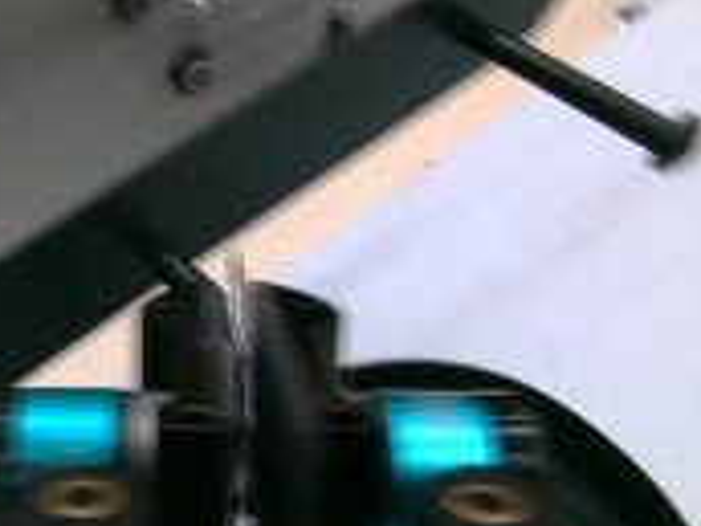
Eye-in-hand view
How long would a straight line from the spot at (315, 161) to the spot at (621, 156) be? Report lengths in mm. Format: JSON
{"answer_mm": 276}

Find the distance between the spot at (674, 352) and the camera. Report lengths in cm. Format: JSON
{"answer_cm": 34.3}

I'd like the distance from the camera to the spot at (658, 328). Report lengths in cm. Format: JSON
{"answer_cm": 34.9}

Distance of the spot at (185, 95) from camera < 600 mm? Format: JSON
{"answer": false}

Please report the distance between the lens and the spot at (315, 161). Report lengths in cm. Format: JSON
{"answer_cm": 15.0}

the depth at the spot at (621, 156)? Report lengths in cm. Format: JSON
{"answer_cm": 40.0}

